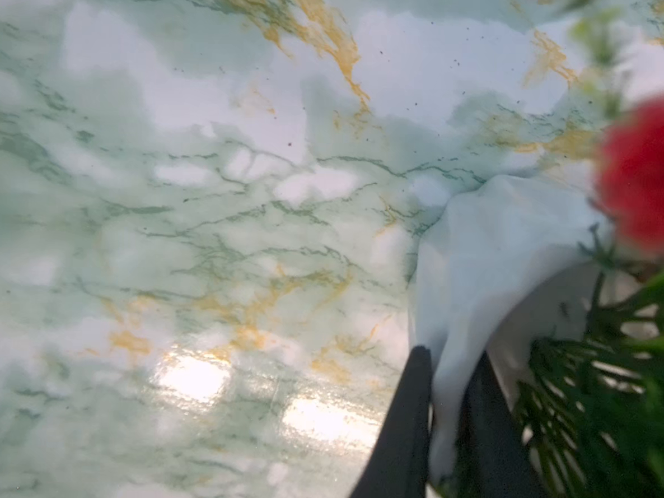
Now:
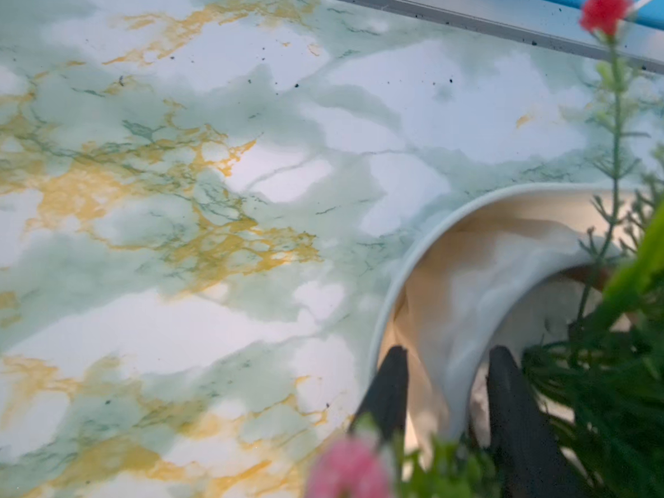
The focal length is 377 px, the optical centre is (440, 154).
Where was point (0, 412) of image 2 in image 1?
[523, 74]
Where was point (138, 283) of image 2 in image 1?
[629, 16]
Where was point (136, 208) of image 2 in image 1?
out of view
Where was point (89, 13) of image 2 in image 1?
out of view
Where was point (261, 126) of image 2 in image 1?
out of view
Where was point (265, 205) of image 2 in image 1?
out of view
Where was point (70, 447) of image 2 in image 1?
[559, 125]
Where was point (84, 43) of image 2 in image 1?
out of view
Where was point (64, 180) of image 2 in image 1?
out of view
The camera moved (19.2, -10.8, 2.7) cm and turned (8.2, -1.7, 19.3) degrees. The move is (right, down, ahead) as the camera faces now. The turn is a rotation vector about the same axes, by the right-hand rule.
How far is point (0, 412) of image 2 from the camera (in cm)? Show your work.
Match in image 1: (523, 74)
Lens distortion: small, but non-square pixels can throw off triangulation
Estimated depth ≈ 13.7 cm
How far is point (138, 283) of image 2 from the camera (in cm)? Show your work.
Match in image 1: (629, 16)
Lens distortion: small, but non-square pixels can throw off triangulation
Estimated depth ≈ 15.0 cm
